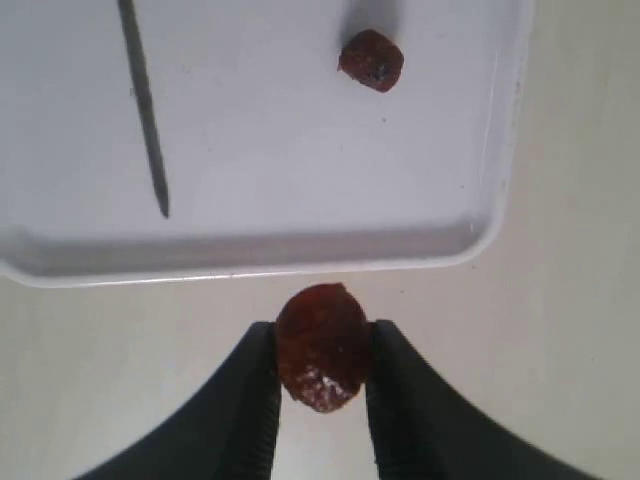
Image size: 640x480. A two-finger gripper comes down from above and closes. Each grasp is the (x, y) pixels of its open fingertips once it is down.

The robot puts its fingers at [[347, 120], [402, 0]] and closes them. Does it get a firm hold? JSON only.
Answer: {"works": true}

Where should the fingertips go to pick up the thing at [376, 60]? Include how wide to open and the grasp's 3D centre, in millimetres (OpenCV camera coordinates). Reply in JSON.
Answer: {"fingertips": [[346, 104], [391, 13]], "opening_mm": 44, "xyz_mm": [23, -75, 231]}

